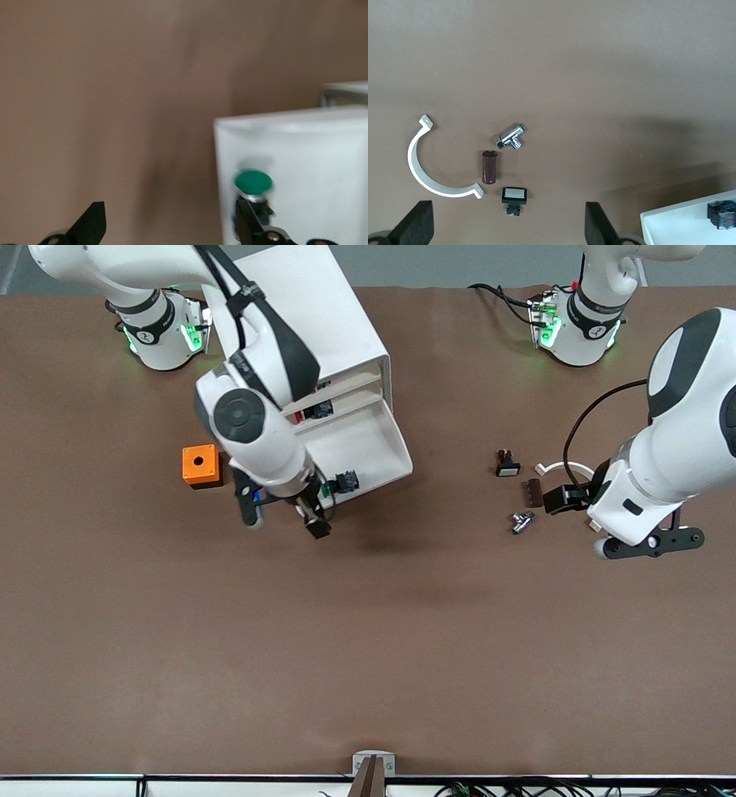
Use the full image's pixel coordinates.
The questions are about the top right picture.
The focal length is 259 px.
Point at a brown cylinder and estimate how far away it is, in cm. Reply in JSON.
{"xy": [489, 165], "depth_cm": 49.8}
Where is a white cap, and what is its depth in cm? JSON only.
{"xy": [513, 196], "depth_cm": 51.9}
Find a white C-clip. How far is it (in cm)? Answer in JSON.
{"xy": [422, 178], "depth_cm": 52.0}
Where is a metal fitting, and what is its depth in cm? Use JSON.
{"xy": [511, 137], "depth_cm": 48.6}
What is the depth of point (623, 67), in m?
0.461
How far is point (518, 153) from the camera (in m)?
0.517
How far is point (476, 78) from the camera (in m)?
0.470
